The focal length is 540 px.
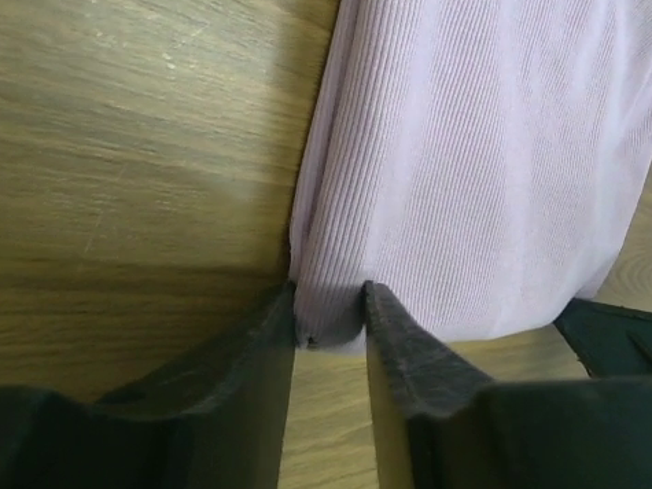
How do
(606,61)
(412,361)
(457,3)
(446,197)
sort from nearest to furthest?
(412,361) < (457,3) < (446,197) < (606,61)

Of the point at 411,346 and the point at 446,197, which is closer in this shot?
the point at 411,346

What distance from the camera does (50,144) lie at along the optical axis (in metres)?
0.104

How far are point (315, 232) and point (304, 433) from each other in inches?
2.93

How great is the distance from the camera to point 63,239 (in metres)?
0.111

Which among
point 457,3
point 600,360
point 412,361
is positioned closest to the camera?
point 412,361

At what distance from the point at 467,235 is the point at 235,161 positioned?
89 mm

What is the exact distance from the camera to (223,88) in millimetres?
122

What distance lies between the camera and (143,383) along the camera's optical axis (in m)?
0.082

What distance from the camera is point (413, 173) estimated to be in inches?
6.23

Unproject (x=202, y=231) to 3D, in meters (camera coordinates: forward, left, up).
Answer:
(0.130, 0.030, 0.003)

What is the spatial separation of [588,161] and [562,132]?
0.029 metres

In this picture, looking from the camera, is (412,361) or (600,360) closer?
(412,361)

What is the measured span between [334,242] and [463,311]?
0.075 metres

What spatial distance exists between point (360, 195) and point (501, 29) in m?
0.076

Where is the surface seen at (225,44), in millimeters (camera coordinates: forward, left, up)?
(120, 22, 45)

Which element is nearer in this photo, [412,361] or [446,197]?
[412,361]

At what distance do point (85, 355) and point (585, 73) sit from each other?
0.197m

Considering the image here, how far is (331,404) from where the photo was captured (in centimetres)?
18.2

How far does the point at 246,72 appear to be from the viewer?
0.125 m

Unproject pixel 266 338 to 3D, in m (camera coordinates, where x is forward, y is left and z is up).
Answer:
(0.107, 0.012, -0.019)

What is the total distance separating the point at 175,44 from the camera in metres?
0.112

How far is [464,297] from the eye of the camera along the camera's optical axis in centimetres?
19.1
